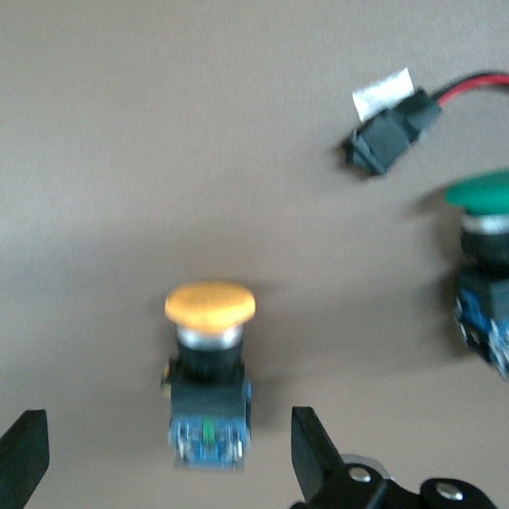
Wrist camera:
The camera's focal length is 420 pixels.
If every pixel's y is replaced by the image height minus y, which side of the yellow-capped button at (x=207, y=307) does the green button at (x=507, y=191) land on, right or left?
right
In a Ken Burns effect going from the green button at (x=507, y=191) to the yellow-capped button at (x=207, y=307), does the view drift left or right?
left
